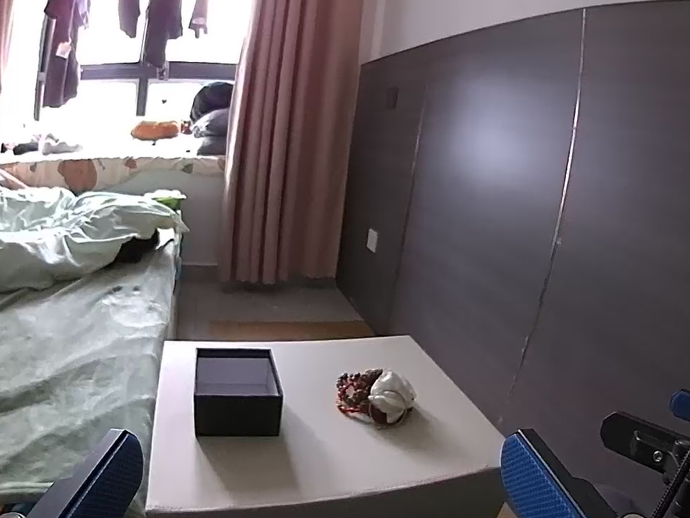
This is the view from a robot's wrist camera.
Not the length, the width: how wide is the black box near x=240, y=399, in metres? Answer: 0.102 metres
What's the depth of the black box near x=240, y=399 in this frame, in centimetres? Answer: 46.6 centimetres
